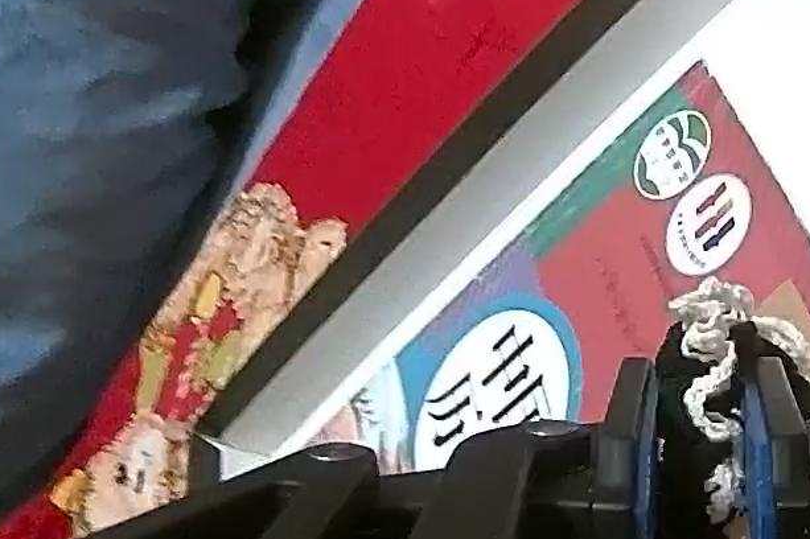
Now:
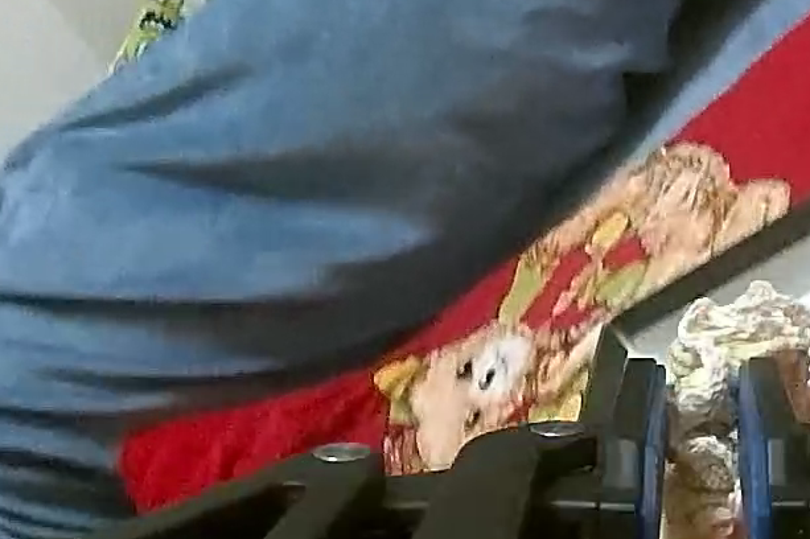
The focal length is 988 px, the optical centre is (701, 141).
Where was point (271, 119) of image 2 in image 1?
out of view
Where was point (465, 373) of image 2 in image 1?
[122, 476]
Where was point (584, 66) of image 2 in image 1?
[157, 124]
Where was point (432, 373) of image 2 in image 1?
[96, 481]
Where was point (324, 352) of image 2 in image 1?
[4, 484]
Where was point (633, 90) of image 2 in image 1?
[222, 126]
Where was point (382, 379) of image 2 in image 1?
[59, 497]
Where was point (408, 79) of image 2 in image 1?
out of view
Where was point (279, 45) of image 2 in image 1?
out of view
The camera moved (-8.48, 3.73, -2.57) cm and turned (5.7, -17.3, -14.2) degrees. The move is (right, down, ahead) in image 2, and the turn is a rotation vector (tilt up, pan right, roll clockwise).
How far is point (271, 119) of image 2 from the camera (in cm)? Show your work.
Same point in image 1: out of view, so can't triangulate
Depth ≈ 63.2 cm
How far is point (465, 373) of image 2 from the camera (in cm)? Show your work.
Same point in image 1: (122, 476)
Lens distortion: too large to triangulate
Depth ≈ 57.5 cm
